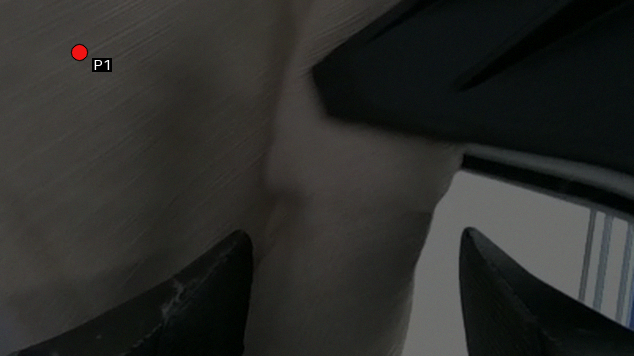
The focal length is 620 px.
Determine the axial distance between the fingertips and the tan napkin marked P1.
1.2 centimeters.

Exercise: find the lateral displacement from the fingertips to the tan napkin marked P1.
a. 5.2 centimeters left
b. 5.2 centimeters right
a. 5.2 centimeters left

